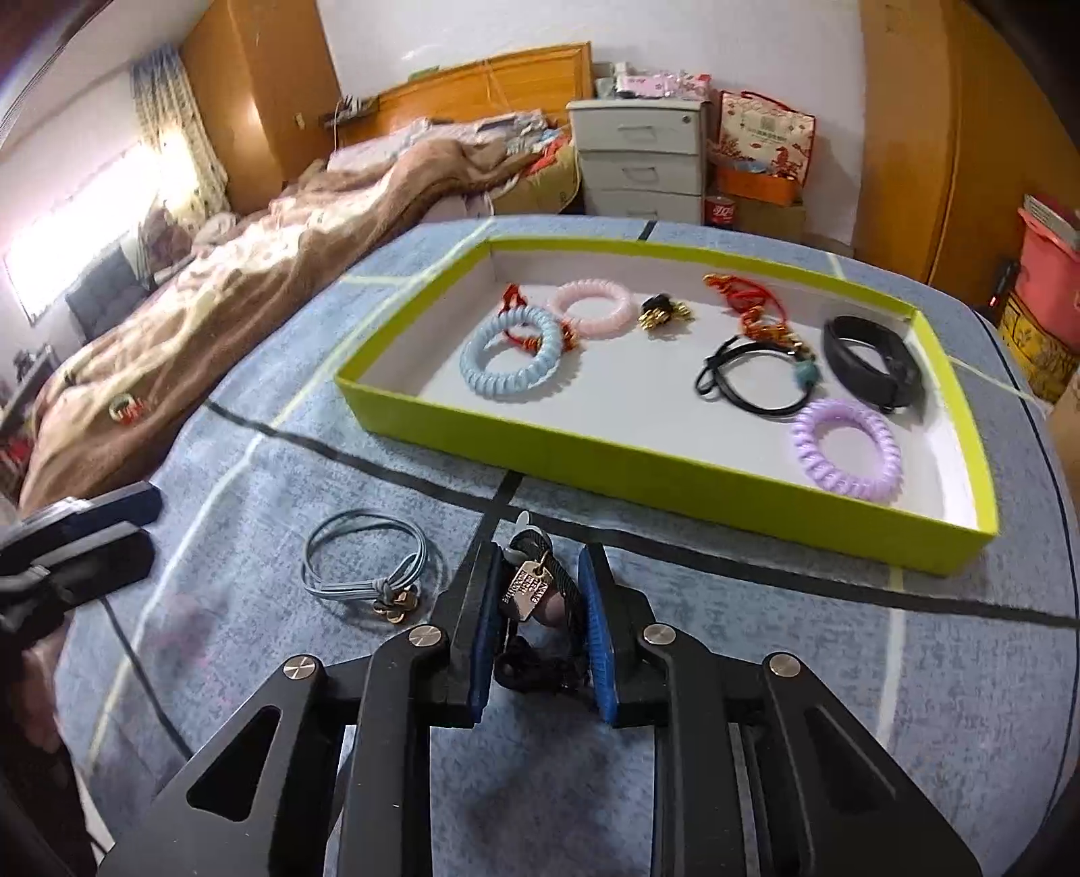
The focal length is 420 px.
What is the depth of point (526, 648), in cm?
10.8
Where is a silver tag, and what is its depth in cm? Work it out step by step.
Location: (530, 583)
Endpoints: (508, 614), (543, 566)
Span in pixels = sqrt((543 - 508)^2 + (614 - 566)^2) = 59 px
Real span ≈ 1.7 cm
Depth = focal length * real span / span in pixels = 420 * 1.7 / 59 = 12.1 cm
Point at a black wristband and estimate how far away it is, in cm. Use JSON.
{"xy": [860, 372], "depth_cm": 14.7}
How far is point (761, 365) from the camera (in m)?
0.178
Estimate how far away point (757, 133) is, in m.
0.949
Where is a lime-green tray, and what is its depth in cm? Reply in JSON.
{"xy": [800, 513], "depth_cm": 10.9}
